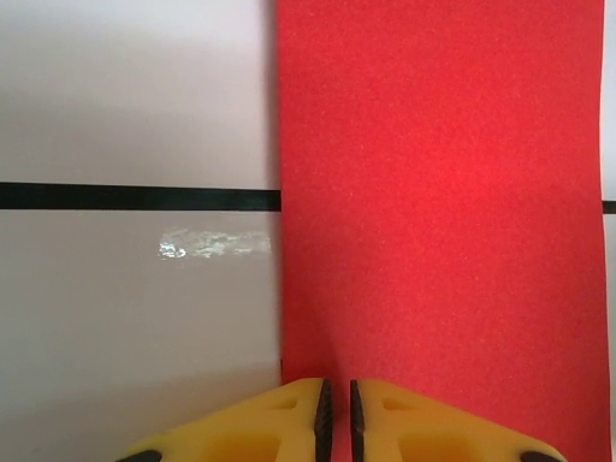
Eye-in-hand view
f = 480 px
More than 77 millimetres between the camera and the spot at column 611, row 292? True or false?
True
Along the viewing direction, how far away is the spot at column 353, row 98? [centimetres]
9.6 centimetres
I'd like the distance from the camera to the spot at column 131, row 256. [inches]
3.1 inches
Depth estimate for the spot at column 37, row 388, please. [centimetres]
7.5 centimetres
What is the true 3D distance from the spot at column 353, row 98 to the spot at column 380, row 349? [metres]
0.053 metres
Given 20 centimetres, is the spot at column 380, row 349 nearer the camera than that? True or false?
True
